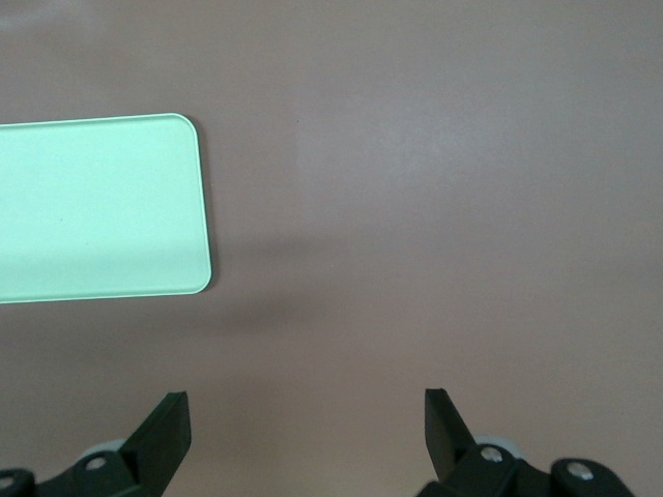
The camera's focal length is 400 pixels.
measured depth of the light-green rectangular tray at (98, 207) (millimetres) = 597
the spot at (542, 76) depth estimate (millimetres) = 552
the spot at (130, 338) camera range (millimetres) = 632
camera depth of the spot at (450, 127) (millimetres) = 567
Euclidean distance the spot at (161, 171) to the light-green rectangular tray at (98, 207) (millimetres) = 112
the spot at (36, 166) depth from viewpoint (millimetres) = 589
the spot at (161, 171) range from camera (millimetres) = 587
